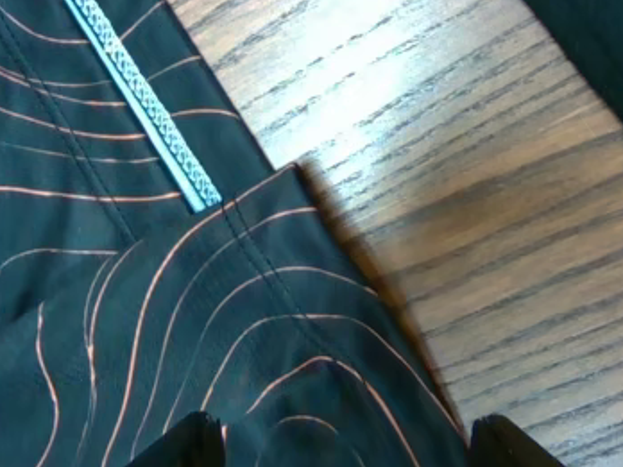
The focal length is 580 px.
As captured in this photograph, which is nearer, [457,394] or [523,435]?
[523,435]

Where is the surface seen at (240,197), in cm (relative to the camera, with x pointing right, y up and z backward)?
(-1.7, 0.9, -14.3)

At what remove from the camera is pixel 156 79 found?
0.474 feet

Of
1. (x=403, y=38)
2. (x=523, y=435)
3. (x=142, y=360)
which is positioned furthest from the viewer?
(x=142, y=360)

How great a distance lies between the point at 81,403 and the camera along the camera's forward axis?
6.27 inches

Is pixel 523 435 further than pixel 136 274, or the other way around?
pixel 136 274

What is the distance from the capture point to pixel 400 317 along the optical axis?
0.467ft

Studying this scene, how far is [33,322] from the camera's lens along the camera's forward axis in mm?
156

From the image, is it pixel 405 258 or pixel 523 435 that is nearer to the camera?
pixel 523 435

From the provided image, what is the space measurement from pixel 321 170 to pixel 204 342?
53mm

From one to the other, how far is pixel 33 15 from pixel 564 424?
16.5 cm

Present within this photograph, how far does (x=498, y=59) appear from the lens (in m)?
0.13

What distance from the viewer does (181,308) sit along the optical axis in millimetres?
148

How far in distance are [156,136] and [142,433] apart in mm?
79

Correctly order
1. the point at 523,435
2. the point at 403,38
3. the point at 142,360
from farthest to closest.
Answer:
the point at 142,360, the point at 403,38, the point at 523,435

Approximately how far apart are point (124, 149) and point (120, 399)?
66mm

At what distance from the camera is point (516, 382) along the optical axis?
0.14 meters

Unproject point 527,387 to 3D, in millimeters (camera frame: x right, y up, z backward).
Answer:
(53, -38, -139)

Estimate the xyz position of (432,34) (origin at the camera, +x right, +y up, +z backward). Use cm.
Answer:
(2.8, 4.5, -13.1)

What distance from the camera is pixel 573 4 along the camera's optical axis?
0.12 metres

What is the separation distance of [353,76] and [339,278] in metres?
0.05

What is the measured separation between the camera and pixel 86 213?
152 millimetres
